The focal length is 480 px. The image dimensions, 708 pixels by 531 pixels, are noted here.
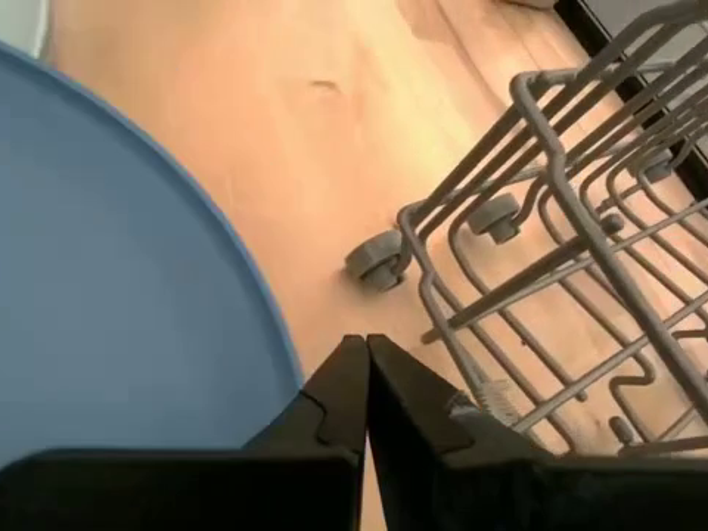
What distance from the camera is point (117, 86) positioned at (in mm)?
199

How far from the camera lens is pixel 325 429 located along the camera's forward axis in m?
0.063

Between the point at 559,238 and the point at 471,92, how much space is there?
0.381 feet

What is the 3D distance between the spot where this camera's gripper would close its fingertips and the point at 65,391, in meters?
0.078

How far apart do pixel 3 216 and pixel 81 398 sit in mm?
56

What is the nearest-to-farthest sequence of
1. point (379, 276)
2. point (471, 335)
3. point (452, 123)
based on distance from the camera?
point (379, 276) → point (471, 335) → point (452, 123)

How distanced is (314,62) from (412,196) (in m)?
0.096

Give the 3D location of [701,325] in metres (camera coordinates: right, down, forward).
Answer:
(0.214, 0.037, 0.310)

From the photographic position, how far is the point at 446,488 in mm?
57

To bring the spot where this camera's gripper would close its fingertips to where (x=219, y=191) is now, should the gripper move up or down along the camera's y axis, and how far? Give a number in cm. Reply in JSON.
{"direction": "up", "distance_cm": 5.0}

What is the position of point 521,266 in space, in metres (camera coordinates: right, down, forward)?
(0.089, 0.000, 0.264)

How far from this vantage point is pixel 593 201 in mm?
328

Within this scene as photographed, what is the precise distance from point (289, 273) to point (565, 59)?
36.7 cm

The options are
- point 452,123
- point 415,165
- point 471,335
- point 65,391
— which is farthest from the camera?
point 452,123

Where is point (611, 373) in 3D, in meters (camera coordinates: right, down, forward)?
(0.130, 0.055, 0.253)

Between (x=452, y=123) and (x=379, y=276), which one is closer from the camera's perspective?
(x=379, y=276)

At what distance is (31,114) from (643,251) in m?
0.342

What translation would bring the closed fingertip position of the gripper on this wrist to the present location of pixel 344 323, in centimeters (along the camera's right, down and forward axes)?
(-0.7, 0.5, 8.5)

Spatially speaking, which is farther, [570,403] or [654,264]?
[654,264]

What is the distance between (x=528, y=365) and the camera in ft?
0.755

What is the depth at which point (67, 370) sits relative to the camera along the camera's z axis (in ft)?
0.391

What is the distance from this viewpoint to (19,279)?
122 mm

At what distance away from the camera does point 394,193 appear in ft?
0.806

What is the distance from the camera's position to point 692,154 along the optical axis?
41.5cm

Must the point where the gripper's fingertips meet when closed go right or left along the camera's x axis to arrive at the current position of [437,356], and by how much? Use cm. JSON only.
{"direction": "right", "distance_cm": 3.3}

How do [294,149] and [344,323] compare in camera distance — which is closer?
[344,323]

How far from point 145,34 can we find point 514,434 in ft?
0.775
